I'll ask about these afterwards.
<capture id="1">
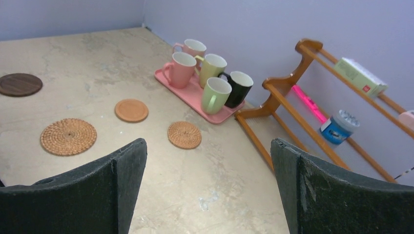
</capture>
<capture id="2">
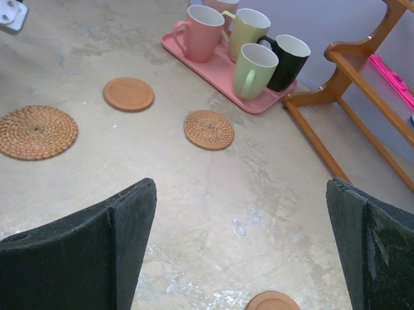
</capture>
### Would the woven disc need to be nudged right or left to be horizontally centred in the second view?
right

